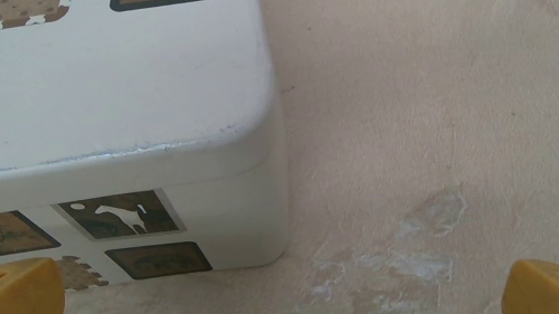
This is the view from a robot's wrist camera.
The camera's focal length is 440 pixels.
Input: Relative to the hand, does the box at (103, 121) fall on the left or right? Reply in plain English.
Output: To center on the box at (103, 121), the arm must translate left.
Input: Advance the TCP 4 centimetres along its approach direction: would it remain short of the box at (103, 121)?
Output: No.
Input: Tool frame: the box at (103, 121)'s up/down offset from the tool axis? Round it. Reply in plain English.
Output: Viewed through the wrist-mounted camera, the box at (103, 121) is displaced vertically from the gripper's boresight by 3 centimetres up.
